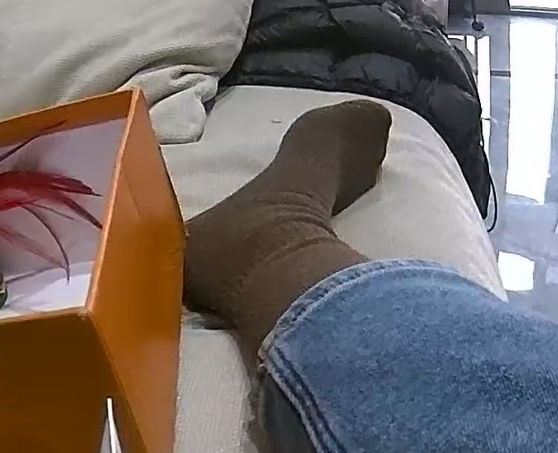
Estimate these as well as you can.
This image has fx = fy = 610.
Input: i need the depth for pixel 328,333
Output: 24.6 centimeters
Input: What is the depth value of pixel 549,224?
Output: 118.7 centimeters
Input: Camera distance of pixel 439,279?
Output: 25.8 centimeters
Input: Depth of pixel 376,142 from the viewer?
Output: 47.8 centimeters
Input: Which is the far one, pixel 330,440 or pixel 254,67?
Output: Pixel 254,67
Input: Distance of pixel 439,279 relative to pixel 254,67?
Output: 44.2 centimeters
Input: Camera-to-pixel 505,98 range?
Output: 169.9 centimeters
